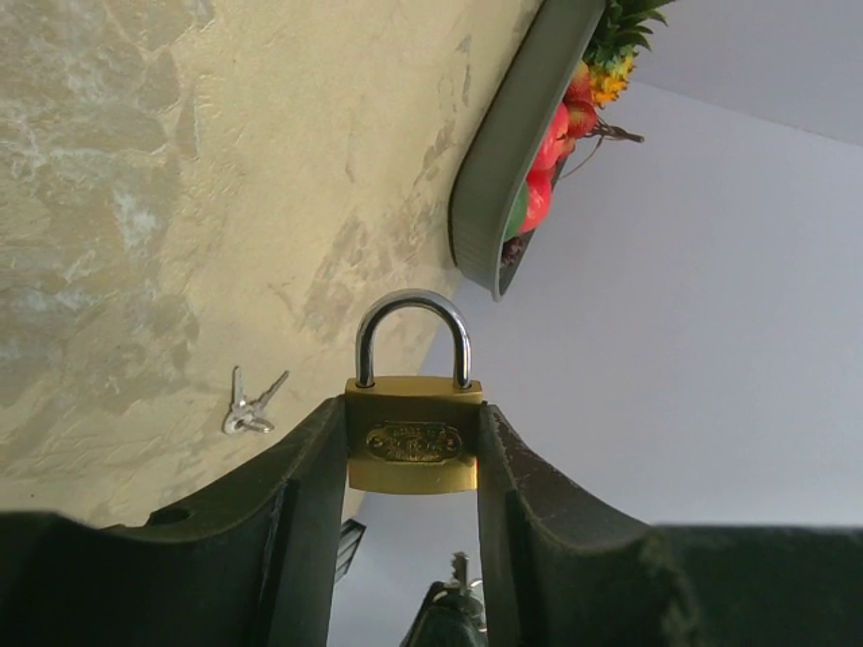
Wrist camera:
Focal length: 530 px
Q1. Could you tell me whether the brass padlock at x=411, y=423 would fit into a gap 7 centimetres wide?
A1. Yes

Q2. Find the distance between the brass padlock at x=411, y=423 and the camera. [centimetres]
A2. 14

